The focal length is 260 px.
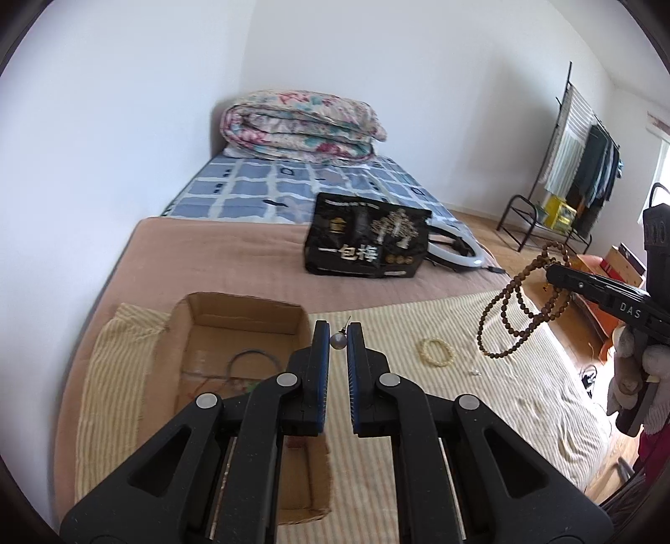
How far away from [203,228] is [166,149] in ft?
0.946

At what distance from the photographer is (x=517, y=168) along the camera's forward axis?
5.856 ft

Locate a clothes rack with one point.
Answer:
[578,168]

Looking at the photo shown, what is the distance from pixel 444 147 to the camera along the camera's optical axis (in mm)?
1638

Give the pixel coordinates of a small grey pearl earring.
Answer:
[337,341]

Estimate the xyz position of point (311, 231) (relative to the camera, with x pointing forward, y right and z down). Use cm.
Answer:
(44.3, -4.2, -5.6)

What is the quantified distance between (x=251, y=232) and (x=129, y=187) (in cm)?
30.6

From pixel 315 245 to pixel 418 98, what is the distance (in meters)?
1.533

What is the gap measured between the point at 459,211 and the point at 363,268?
6.153 feet

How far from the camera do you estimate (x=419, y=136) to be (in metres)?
1.569

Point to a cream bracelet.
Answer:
(438, 350)

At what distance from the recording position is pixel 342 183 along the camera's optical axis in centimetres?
97.0

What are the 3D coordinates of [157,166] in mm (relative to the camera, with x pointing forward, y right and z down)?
(515, -460, -252)

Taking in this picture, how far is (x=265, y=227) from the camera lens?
57.4 centimetres

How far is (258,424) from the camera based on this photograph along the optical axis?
2.11 inches

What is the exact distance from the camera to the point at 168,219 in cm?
49.9

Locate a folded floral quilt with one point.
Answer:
[302, 126]

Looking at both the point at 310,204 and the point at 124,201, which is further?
the point at 310,204

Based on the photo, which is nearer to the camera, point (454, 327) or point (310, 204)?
point (454, 327)

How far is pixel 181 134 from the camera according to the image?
615 millimetres

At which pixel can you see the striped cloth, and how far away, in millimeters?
(516, 397), 320 millimeters

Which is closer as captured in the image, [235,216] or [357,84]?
[235,216]

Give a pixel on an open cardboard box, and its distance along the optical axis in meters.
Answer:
[243, 315], 0.329 meters
